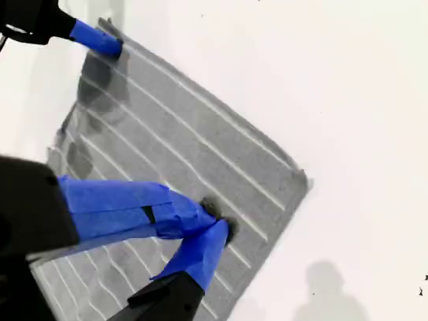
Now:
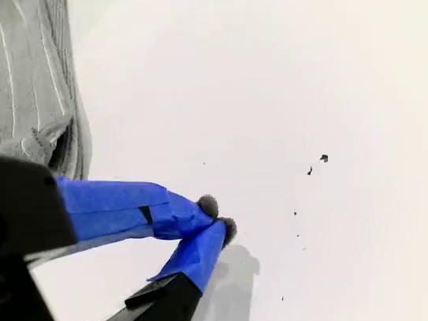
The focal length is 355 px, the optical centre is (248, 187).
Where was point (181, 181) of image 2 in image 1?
out of view
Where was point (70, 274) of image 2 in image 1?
out of view
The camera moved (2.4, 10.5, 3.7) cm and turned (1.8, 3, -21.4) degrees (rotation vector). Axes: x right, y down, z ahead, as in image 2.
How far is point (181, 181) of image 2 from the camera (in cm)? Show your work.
In image 1: out of view, so can't triangulate
Estimated depth ≈ 18.8 cm
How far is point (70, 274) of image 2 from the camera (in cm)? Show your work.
In image 1: out of view, so can't triangulate
Estimated depth ≈ 20.3 cm
